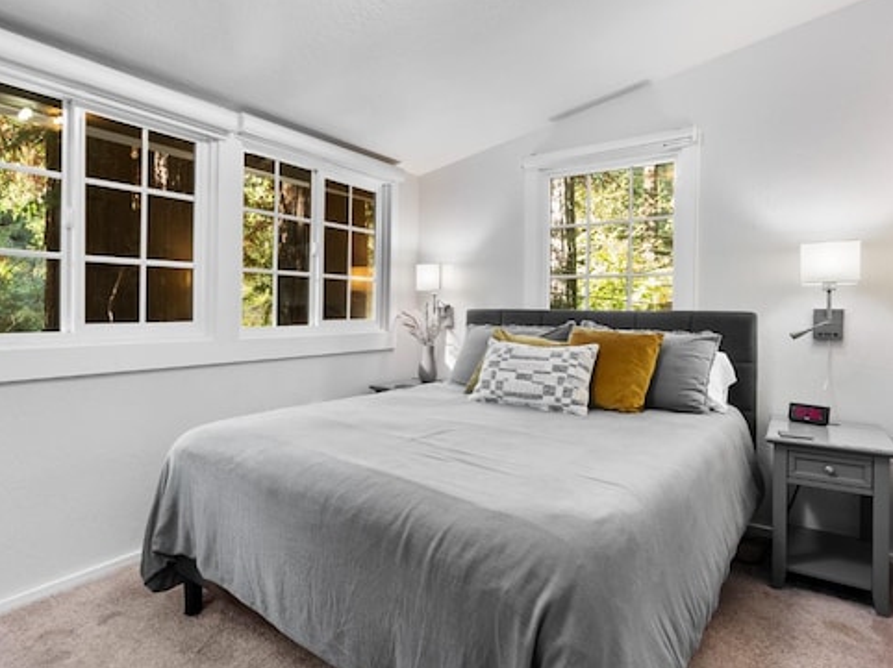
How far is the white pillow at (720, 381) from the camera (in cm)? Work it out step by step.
Opposite edges: (728, 355), (711, 409)
Real size: about 26.4 cm
Apparent size = sqrt((728 - 711)^2 + (409 - 355)^2) = 57 px
Focal length: about 580 px
Depth = focal length * real size / apparent size = 580 * 26.4 / 57 = 268.6 cm
